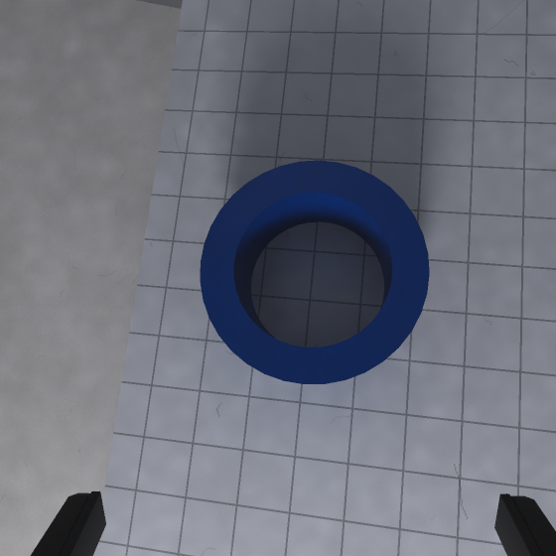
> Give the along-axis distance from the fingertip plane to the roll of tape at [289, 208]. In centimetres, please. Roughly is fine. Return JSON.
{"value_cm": 18}
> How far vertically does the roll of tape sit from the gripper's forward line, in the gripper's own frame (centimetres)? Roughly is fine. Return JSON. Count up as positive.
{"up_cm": 2}
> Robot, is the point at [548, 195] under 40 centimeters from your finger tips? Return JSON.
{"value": true}
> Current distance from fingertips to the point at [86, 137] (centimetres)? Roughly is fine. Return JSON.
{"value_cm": 29}
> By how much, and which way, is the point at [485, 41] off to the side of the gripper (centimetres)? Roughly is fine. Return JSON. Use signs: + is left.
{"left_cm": -11}
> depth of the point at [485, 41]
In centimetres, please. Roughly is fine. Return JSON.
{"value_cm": 31}
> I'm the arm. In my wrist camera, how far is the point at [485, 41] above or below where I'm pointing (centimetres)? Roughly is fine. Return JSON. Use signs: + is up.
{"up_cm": 11}
